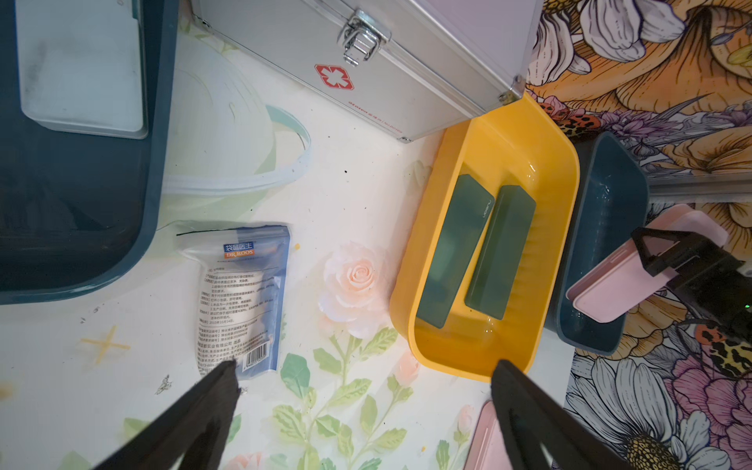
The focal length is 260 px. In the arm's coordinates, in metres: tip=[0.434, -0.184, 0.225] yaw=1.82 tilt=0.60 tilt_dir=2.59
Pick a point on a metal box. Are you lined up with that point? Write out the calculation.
Metal box: at (419, 64)
Spot straight below the gripper: (282, 267)
Error right in the picture: about 0.091 m
Error up in the picture: about 0.164 m
Picture right, in the arm's axes = (cos(yaw), sin(yaw)) = (cos(1.82), sin(1.82)) = (-0.247, 0.969)
Picture up, in the arm's axes = (-sin(yaw), cos(yaw)) = (-0.969, -0.247)
Move = error right * picture right + error up * picture up = 0.091 * (-0.247, 0.969) + 0.164 * (-0.969, -0.247) = (-0.181, 0.048) m
Target = tip + move = (0.434, -0.184) + (-0.181, 0.048) = (0.253, -0.136) m
Length of the move = sqrt((-0.181)^2 + 0.048^2) = 0.187 m
Lined up (within 0.02 m)? 0.187 >= 0.02, so no
